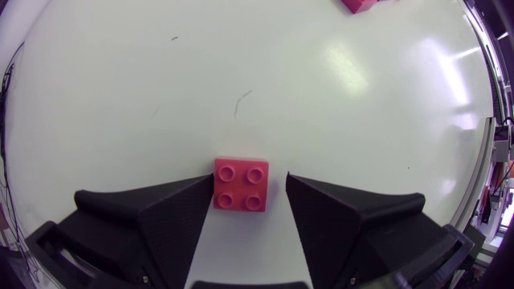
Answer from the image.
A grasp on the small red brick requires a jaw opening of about 3.3cm.
